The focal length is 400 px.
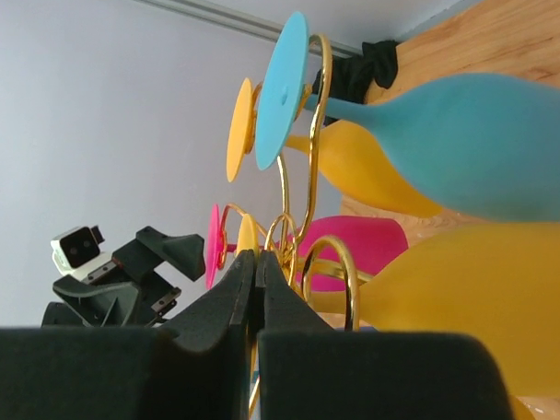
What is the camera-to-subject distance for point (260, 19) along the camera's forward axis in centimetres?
82.2

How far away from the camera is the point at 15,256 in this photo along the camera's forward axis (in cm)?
74.8

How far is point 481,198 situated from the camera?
0.681ft

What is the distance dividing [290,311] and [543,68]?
1.657 ft

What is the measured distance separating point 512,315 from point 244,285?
119 mm

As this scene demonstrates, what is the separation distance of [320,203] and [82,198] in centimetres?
50.1

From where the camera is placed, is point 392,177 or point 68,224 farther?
point 68,224

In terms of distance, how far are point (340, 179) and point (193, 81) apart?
615 millimetres

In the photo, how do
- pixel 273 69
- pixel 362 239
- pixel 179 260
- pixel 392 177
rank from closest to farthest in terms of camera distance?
pixel 273 69 < pixel 392 177 < pixel 362 239 < pixel 179 260

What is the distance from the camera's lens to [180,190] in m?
0.830

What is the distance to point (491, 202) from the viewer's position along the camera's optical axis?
20.8cm

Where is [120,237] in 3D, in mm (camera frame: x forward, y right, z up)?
(802, -326, -56)

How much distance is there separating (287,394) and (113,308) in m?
0.411

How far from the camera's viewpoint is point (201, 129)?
83.1 cm

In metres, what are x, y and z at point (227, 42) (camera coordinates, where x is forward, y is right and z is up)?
(0.830, -0.112, 0.353)

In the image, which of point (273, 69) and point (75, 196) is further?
point (75, 196)

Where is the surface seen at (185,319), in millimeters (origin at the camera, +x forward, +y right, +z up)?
(82, -20, -23)

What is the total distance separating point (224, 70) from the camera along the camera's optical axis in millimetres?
834

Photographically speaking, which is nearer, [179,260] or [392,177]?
[392,177]

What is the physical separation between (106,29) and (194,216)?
406 millimetres

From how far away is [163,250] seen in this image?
1.574 feet

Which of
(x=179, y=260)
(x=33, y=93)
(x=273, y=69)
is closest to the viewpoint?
(x=273, y=69)

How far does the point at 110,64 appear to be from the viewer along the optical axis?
764mm
